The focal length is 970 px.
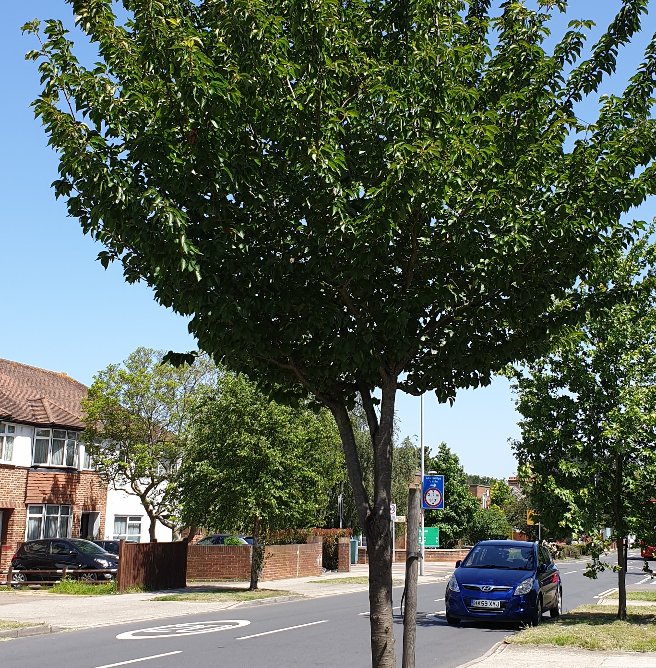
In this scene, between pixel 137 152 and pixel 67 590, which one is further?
pixel 67 590

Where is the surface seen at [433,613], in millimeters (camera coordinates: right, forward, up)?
(2489, 23261, -6539)

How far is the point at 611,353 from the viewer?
17.9 m

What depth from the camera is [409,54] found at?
689 cm

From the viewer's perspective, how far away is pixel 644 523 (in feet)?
58.2

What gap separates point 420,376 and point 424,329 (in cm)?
55

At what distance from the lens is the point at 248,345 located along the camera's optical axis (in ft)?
23.0

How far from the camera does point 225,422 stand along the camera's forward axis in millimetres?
28707

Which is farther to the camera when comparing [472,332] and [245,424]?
[245,424]

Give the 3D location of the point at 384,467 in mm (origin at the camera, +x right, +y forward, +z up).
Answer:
(427, 7432, -999)

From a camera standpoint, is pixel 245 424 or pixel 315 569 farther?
pixel 315 569

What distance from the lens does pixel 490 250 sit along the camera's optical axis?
690cm

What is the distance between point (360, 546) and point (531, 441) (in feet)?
121

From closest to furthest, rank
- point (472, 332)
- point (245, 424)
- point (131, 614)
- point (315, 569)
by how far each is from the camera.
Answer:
point (472, 332), point (131, 614), point (245, 424), point (315, 569)

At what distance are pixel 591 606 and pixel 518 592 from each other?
433cm

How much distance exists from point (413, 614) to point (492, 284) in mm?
2496

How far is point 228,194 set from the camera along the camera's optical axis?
6.83 metres

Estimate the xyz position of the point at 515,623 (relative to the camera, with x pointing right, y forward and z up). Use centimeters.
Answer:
(374, 1970, -575)

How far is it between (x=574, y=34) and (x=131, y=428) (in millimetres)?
35255

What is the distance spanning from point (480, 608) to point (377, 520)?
13.1m

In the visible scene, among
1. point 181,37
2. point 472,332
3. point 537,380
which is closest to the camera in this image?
point 181,37

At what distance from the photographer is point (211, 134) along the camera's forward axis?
6.45m

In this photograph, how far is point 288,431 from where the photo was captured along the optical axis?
28.7 meters
